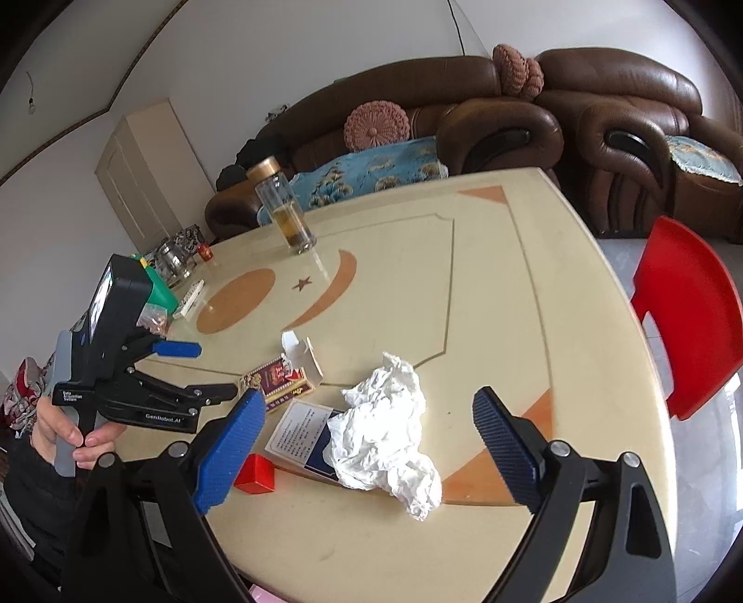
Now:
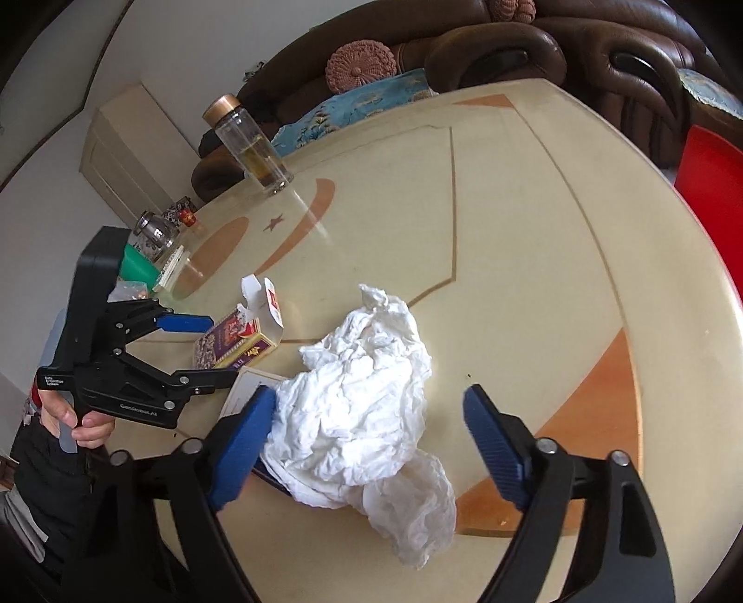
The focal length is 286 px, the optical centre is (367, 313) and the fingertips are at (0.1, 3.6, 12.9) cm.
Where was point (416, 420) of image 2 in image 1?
[416, 436]
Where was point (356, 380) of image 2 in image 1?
[381, 412]
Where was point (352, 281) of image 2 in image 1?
[372, 346]
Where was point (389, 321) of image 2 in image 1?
[401, 377]
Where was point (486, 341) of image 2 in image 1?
[461, 393]
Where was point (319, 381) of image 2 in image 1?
[361, 412]
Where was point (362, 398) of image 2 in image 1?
[385, 422]
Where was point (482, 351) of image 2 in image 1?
[458, 398]
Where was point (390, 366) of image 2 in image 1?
[400, 404]
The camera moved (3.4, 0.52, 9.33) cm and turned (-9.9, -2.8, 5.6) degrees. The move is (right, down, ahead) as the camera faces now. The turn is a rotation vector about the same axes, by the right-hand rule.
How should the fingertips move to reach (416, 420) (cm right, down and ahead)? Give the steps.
Match in image 1: (416, 436)
Lens distortion: too large to triangulate
Depth by eye ≈ 11.9 cm
Right of the camera ≈ 2.1 cm
Down from the camera ≈ 4.8 cm
Offset = (right, down, depth) − fingertips = (2.1, 4.8, 11.9) − (0.1, 3.6, 12.9) = (2.0, 1.2, -1.0) cm
Between the fingers? maybe
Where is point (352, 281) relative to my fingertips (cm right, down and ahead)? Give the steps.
Match in image 1: (372, 346)
Lens distortion: small
Without the rotation = (372, 346) rotated by (9.9, 2.8, -5.6) degrees = (387, 295)
Disparity in x = 387 − 352 = 35 px
Pixels from centre = 387 − 367 = 20 px
Depth = (focal length × move right − pixels from centre × move ahead) / disparity = (286 × 3.4 − 20 × 9.33) / 35 = (972.4 − 186.6) / 35 = 785.8 / 35 = 22.5 cm
Right of the camera = (x − centre x) × depth / focal length = (352 − 367) × 22.5 / 286 = -1.2 cm
Down from the camera = (y − centre y) × depth / focal length = (281 − 313) × 22.5 / 286 = -2.5 cm
Offset = (right, down, depth) − fingertips = (-1.2, -2.5, 22.5) − (0.1, 3.6, 12.9) = (-1.3, -6.1, 9.6) cm
Between the fingers? no
